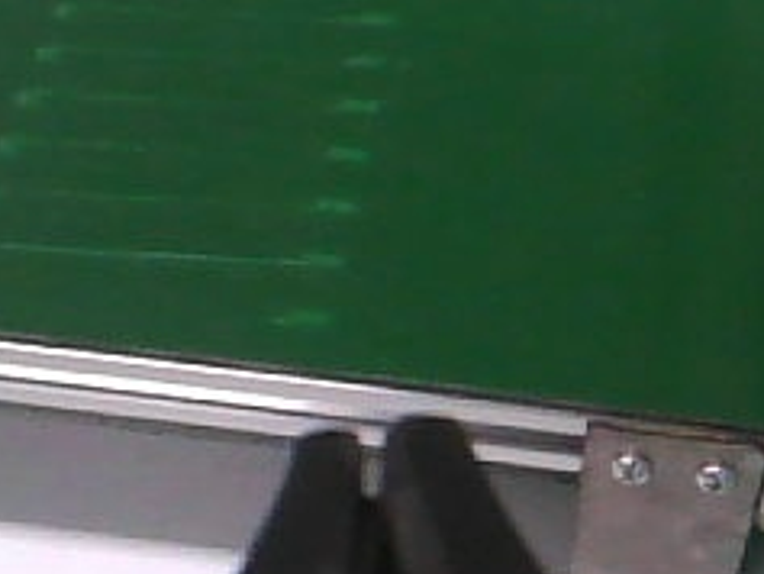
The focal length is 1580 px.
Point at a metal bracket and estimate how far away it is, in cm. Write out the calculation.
Pixel: (668, 498)
Edges: (579, 514), (749, 534)
Apparent span = √((749 - 579)² + (534 - 514)²) = 171 px
Physical span ≈ 3.3 cm
Distance = focal length · physical span / apparent span = 1580 · 3.3 / 171 = 30.5 cm
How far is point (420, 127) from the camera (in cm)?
34.5
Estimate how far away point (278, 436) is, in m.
0.312
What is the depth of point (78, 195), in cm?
33.1
